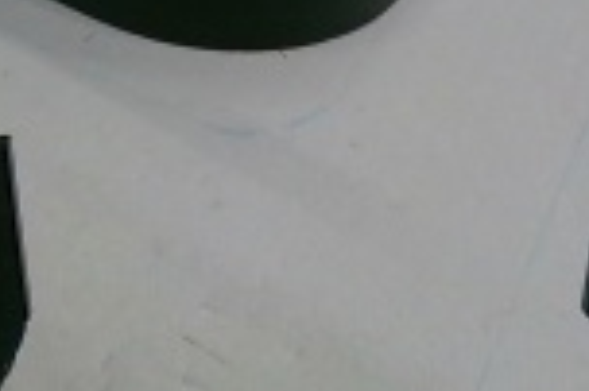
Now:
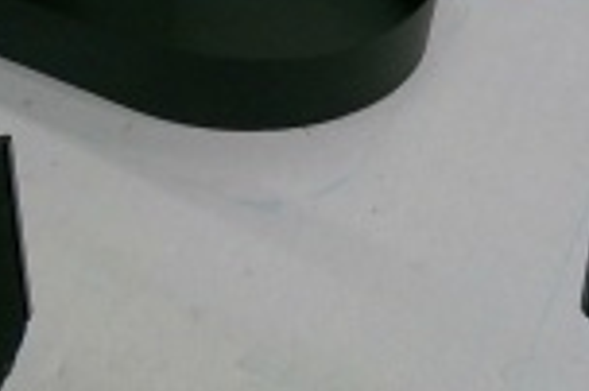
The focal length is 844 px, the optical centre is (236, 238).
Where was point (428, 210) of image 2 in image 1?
[410, 148]
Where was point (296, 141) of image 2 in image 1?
[272, 65]
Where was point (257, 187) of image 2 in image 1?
[229, 112]
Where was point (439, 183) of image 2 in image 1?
[423, 120]
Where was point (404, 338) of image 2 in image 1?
[382, 284]
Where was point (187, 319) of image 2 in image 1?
[150, 252]
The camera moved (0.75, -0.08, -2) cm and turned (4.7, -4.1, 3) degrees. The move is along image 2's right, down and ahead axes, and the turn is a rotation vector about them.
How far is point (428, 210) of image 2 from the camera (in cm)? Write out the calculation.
In image 1: (410, 148)
Lens distortion: small
With the camera's turn undone = (410, 148) rotated by (-4.7, 4.1, -3) degrees = (470, 206)
Parallax in x = 470 - 428 = 42 px
Pixels from centre = 470 - 236 = 234 px
Depth = (focal length * move right - pixels from centre * move ahead) / parallax = (844 * 0.75 - 234 * (-2)) / 42 = (633 - (-468)) / 42 = 1101 / 42 = 26.2 cm
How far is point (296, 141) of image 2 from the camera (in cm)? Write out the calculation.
In image 1: (272, 65)
Lens distortion: small
With the camera's turn undone = (272, 65) rotated by (-4.7, 4.1, -3) degrees = (325, 132)
Parallax in x = 325 - 296 = 29 px
Pixels from centre = 325 - 236 = 89 px
Depth = (focal length * move right - pixels from centre * move ahead) / parallax = (844 * 0.75 - 89 * (-2)) / 29 = (633 - (-178)) / 29 = 811 / 29 = 28.0 cm
